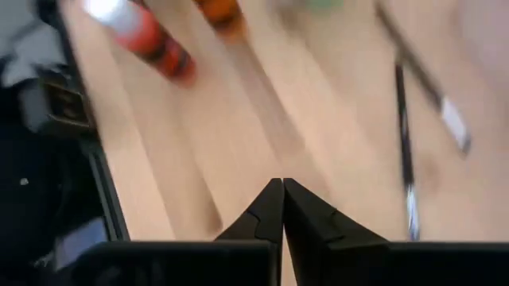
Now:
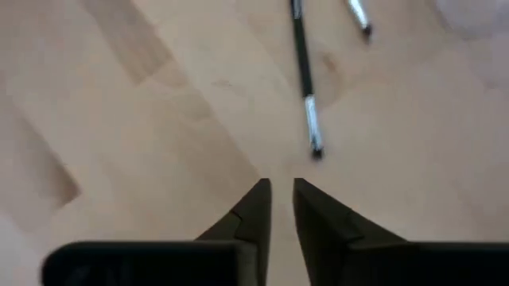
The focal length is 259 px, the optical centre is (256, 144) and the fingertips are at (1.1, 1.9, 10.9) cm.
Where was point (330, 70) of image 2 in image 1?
[429, 174]
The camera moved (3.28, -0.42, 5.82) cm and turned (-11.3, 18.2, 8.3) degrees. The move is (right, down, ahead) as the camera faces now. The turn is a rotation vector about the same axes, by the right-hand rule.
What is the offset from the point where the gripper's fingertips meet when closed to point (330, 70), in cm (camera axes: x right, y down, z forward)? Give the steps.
Match in image 1: (429, 174)
Lens distortion: too large to triangulate
Depth ≈ 15.4 cm
Right of the camera = (x - centre x) · depth / focal length = (330 - 256) · 15.4 / 259 = 4.4 cm
Down from the camera = (y - centre y) · depth / focal length = (70 - 144) · 15.4 / 259 = -4.4 cm
Offset = (right, down, depth) - fingertips = (4.4, -4.4, 15.4) - (1.1, 1.9, 10.9) = (3.3, -6.3, 4.5) cm
If I closed now, would that point be between the fingertips? no
